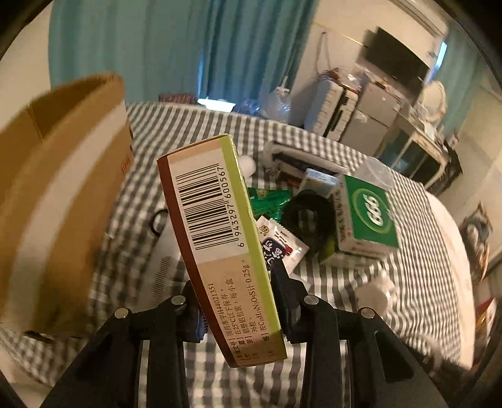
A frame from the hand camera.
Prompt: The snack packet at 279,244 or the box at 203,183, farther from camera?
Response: the snack packet

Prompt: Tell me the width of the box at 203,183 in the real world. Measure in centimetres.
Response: 3.2cm

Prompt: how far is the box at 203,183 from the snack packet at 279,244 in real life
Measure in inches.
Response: 5.6in

